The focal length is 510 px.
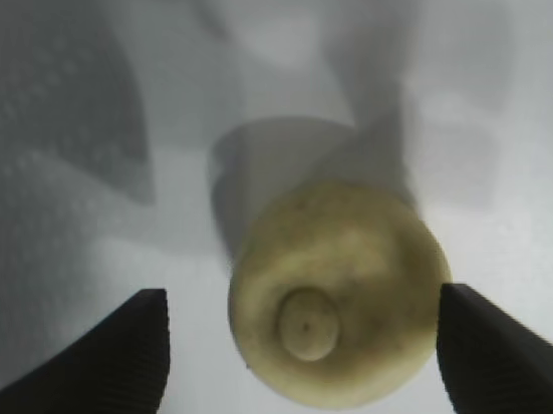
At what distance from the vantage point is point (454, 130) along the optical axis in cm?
14.7

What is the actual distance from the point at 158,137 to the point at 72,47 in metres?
0.04

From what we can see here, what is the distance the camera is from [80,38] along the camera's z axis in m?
0.15

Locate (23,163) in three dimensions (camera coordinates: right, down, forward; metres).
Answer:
(-0.082, -0.014, 0.170)

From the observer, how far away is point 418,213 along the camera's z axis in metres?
0.16

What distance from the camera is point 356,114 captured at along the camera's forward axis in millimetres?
150

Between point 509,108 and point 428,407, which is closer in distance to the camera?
point 509,108

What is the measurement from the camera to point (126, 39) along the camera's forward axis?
0.15m

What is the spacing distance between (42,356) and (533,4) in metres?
0.20

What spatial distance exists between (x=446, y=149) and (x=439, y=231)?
2.5cm

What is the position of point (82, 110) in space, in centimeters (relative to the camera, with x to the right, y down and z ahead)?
(-6.0, -3.0, 16.2)

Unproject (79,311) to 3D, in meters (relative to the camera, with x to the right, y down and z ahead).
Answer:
(-0.069, 0.036, 0.185)

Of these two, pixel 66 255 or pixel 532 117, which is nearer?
pixel 532 117

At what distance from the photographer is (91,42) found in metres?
0.15

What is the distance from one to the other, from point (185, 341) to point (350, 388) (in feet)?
0.23

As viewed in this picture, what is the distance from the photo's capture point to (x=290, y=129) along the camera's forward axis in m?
0.15

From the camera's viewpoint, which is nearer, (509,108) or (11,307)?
(509,108)

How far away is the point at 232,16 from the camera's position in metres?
0.15

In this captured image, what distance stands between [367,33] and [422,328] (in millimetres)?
82

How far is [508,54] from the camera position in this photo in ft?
0.46

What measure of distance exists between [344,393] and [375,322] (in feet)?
0.07
